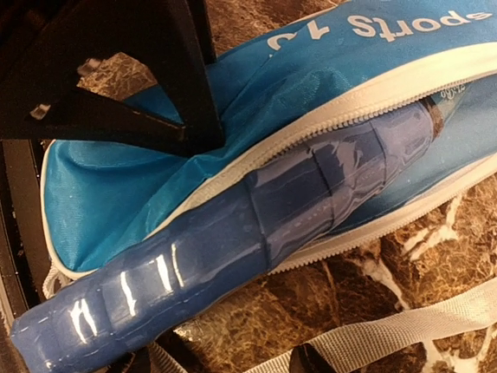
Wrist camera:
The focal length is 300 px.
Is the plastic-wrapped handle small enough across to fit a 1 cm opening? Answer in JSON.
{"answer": false}
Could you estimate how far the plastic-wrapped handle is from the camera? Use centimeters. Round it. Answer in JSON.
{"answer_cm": 7}
